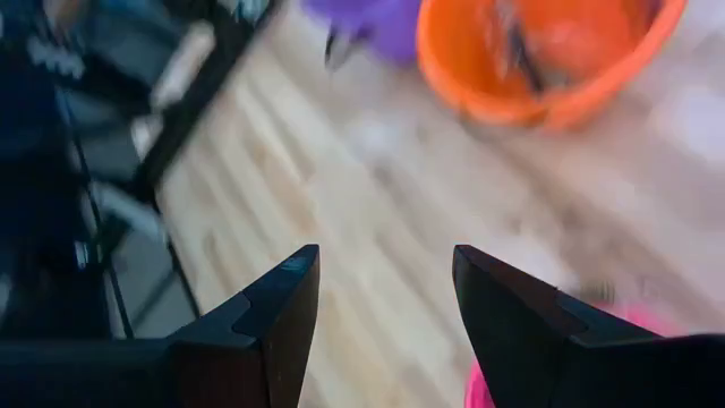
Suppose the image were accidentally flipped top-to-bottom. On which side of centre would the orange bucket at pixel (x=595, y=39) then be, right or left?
right
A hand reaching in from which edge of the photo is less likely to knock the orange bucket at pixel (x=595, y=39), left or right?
left
